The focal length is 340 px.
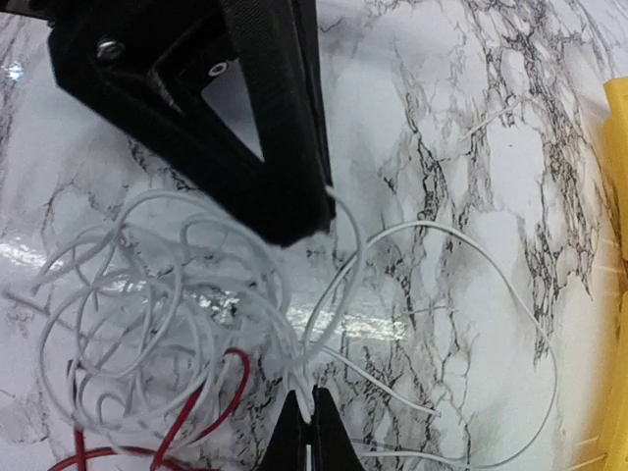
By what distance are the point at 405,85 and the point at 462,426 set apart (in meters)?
0.157

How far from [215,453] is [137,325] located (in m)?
0.057

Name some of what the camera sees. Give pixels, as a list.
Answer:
- cables (167,304)

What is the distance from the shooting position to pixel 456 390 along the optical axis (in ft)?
0.404

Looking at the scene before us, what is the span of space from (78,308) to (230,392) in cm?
6.7

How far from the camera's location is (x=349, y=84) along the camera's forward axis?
141 mm

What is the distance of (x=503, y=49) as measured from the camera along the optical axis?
6.43 inches

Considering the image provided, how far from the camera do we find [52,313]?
10.7 centimetres

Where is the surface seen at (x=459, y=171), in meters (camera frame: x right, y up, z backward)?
(0.070, 0.028, -0.141)

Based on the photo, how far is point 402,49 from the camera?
0.150 m

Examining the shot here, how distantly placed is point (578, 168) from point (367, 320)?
161 mm

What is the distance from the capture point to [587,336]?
13.7 centimetres

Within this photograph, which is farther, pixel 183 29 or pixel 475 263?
pixel 475 263

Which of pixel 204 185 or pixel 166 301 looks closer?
pixel 204 185

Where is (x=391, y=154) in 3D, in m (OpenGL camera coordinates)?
(0.036, 0.033, -0.137)

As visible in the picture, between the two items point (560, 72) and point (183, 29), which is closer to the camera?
point (183, 29)

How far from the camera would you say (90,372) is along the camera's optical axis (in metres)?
0.106

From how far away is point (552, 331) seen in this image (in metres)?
0.134
